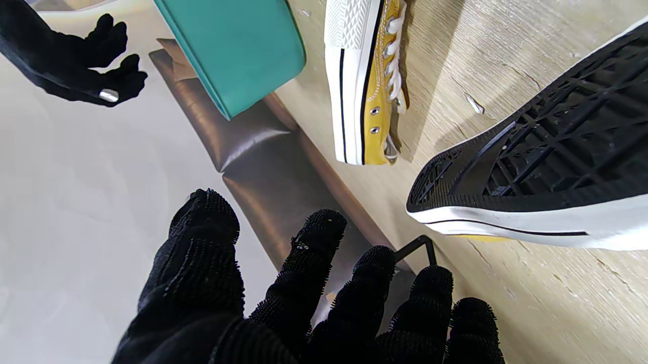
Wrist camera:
### Which lies at a shorter distance from the camera: the spot at <458, 192> or the spot at <39, 43>?
The spot at <458, 192>.

### Estimate how far from the lens the spot at <515, 248> is.
24.6 cm.

### Find the depth of the spot at <502, 208>.
11.5 cm.

### Range to the spot at <418, 42>?
21.5 cm.

